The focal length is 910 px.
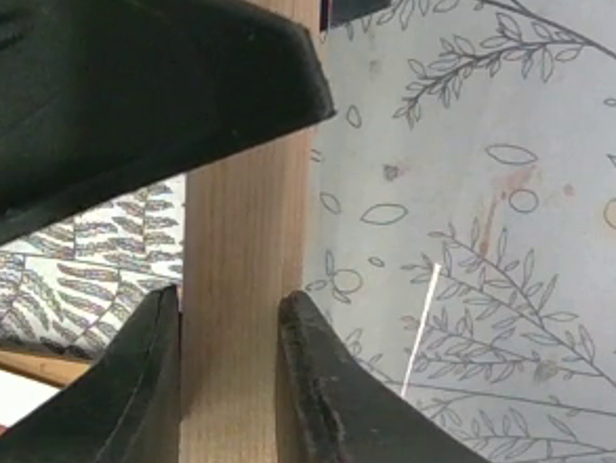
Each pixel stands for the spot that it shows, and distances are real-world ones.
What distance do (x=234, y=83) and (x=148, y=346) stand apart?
0.115 ft

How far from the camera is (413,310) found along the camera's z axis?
0.732 ft

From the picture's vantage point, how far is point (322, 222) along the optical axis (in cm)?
21.9

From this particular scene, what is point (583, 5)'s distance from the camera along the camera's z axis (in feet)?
0.662

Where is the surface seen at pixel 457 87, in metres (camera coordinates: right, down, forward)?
(0.033, -0.033, 0.209)

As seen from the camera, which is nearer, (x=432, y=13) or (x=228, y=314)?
(x=228, y=314)

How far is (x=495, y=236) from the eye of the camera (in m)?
0.217

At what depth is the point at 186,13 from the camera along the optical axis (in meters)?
0.101

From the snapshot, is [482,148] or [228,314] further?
[482,148]

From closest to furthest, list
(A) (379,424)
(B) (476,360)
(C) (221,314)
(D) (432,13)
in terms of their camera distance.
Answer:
1. (A) (379,424)
2. (C) (221,314)
3. (D) (432,13)
4. (B) (476,360)

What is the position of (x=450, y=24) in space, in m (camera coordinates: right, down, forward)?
(0.032, -0.046, 0.205)

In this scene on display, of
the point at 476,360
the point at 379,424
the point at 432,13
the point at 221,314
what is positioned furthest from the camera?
the point at 476,360

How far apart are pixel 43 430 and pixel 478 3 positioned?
0.491ft

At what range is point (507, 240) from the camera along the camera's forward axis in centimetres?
21.7

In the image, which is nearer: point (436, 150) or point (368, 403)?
point (368, 403)

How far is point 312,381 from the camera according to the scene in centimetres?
10.2

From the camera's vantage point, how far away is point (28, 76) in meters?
0.104

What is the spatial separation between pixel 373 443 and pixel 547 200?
0.459ft

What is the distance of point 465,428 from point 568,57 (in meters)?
0.092

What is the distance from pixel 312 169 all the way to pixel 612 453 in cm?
10.1

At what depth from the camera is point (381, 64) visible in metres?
0.208

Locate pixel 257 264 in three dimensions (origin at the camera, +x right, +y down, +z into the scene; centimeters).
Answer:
(-0.8, 0.5, 13.5)

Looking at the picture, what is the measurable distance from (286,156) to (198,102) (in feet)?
0.102
